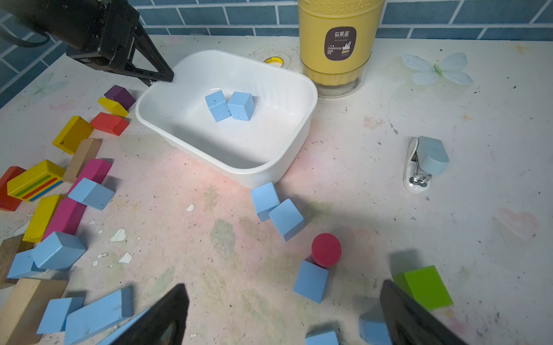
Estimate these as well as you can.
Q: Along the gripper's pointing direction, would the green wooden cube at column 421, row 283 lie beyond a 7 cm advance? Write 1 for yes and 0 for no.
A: 0
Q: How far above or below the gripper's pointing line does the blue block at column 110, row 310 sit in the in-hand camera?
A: Target offset 12.6 cm down.
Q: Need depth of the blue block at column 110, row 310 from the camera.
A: Approximately 21.0 cm.
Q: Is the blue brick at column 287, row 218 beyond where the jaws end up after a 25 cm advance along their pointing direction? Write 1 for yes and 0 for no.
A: 0
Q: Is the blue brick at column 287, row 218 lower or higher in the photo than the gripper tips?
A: In the photo, the blue brick at column 287, row 218 appears higher than the gripper tips.
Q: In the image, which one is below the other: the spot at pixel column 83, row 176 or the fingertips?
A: The fingertips appear below the spot at pixel column 83, row 176 in the image.
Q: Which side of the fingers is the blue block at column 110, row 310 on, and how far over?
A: 18.5 cm left.
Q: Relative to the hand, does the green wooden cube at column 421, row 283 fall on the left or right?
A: Right, judging by the image.
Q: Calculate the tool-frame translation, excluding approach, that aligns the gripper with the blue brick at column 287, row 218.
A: Move the gripper 0.7 cm right and 4.6 cm down.
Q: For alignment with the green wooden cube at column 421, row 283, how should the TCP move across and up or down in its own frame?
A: It's 12.7 cm right and 6.9 cm down.
